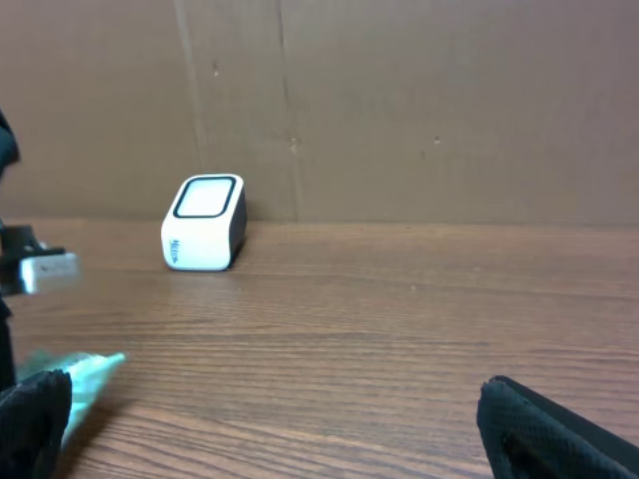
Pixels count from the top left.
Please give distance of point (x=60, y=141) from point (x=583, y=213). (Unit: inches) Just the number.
31.5
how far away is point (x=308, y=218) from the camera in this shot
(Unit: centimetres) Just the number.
66.9
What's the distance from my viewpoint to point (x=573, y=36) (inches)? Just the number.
20.1
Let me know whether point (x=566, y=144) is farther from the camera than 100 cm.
nope
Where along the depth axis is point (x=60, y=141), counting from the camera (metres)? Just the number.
0.694
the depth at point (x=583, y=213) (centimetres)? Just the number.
59.3
